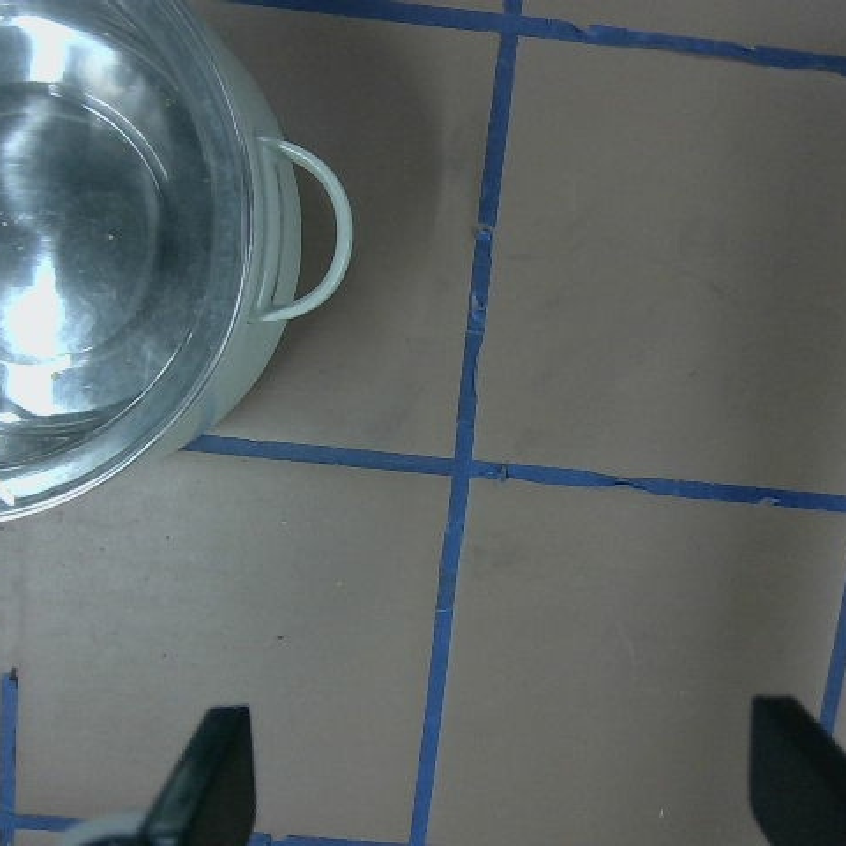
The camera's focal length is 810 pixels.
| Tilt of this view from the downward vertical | 9° |
